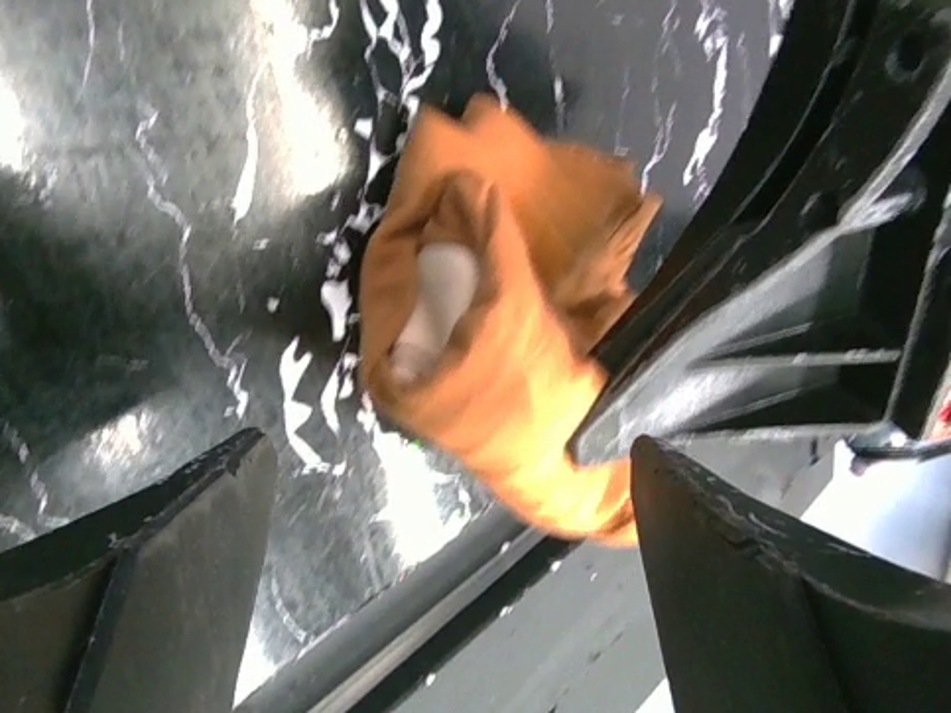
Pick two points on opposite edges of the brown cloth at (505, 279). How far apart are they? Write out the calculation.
Real size ≈ 9.3 cm
Edges: (492, 489), (516, 118)
Apparent size = sqrt((516 - 492)^2 + (489 - 118)^2) = 372 px
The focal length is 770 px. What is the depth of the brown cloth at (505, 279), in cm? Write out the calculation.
Depth = focal length * real size / apparent size = 770 * 9.3 / 372 = 19.3 cm
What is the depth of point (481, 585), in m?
0.266
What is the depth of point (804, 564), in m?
0.084
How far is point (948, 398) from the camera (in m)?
0.175
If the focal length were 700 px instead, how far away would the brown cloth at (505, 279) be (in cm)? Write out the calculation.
Depth = focal length * real size / apparent size = 700 * 9.3 / 372 = 17.5 cm
